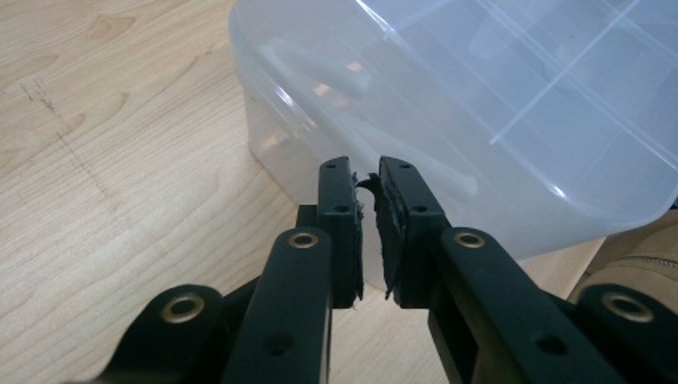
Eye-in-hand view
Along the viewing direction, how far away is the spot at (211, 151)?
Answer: 26.7 cm
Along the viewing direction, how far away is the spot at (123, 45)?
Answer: 28.4 cm
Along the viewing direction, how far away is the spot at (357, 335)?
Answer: 24.0 cm
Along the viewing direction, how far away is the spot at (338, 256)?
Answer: 8.4 cm
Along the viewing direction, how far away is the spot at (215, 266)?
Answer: 23.7 cm
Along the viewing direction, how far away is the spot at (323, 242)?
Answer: 7.5 cm
